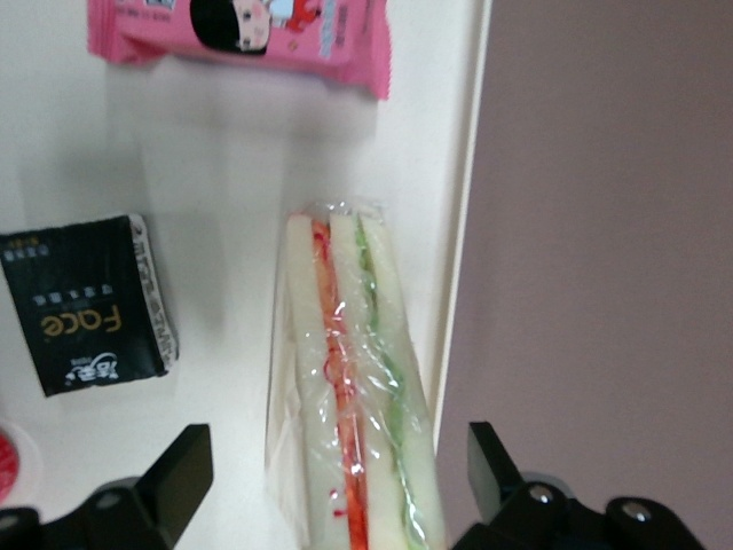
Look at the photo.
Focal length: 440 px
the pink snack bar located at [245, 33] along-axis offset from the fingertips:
0.03 metres
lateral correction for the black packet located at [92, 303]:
left: 0.11 metres
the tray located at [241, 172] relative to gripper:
left: 0.05 metres / up: 0.09 metres / forward: 0.07 metres
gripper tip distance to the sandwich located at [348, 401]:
0.01 metres
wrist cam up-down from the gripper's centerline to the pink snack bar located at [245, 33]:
up: 0.14 metres
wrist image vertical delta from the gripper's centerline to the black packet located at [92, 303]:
up: 0.04 metres
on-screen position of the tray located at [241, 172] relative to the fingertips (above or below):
above
